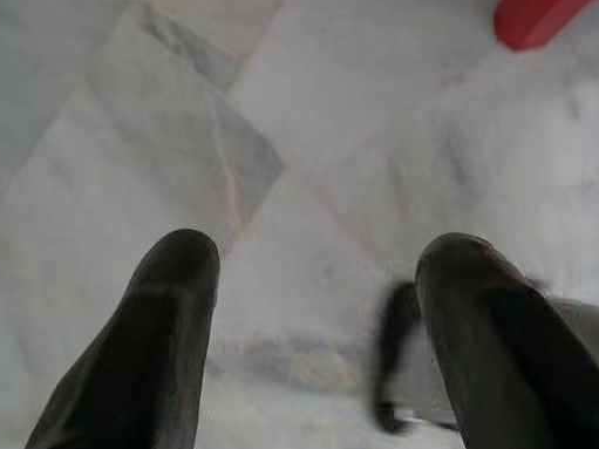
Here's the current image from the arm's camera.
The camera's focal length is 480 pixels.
Question: Let me know the depth of the spot at (374,165). Use centimeters. No need to be exact. Answer in a sentence.
Answer: The camera is 64 centimetres from the spot at (374,165).

Question: How much distance lies between the marble floor near (258,101) and the spot at (25,342), point to point, in centimeters? No need to be exact. Answer in a sentence.
Answer: I get 47 centimetres.

Question: what depth is the marble floor near (258,101) at
Use centimeters. No need to be exact. Answer in a sentence.
Answer: I'd say 66 centimetres.

Question: Tell me the distance from the viewpoint to the spot at (271,46). Use centimeters. No need to be exact. Answer in a sentence.
Answer: The depth is 66 centimetres.

Question: How far is the spot at (308,447) from where the picture was taken, in centimeters? No need to be exact. Answer in a sentence.
Answer: It's about 62 centimetres away.

Question: Out of the spot at (164,256) and the spot at (25,342), which one is the farther away? Answer in a sentence.
Answer: The spot at (25,342) is more distant.

Question: what is distance of the spot at (579,111) to the camera
Use centimeters. No need to be exact. Answer in a sentence.
Answer: It's roughly 64 centimetres from the lens.

